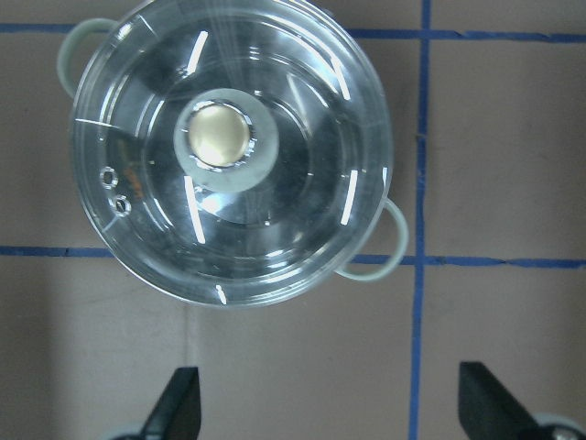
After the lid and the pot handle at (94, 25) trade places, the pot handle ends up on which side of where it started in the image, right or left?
Right
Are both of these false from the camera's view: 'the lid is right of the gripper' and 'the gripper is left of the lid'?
Yes
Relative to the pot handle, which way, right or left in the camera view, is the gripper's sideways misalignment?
Right
